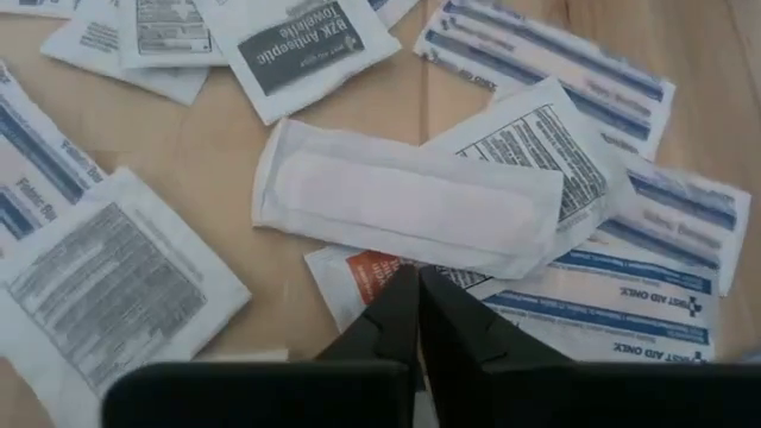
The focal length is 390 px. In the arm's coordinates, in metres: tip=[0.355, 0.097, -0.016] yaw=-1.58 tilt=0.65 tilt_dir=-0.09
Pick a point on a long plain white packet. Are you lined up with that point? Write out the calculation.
Long plain white packet: at (404, 208)
Going straight down, the gripper lands at: (416, 284)
Error right in the image ≈ -0.004 m
Error up in the image ≈ 0.022 m
Image right, in the arm's axes = (cos(yaw), sin(yaw)) = (cos(-1.58), sin(-1.58)) = (-0.009, -1.000)
Image up, in the arm's axes = (-sin(yaw), cos(yaw)) = (1.000, -0.009)
Move = error right × image right + error up × image up = -0.004 × (-0.009, -1.000) + 0.022 × (1.000, -0.009) = (0.022, 0.004) m
Goal = tip + move = (0.355, 0.097) + (0.022, 0.004) = (0.377, 0.101) m
Length of the move = √(0.022² + 0.004²) = 0.022 m
Lined up (within 0.02 m)? 0.022 ≥ 0.02, so no
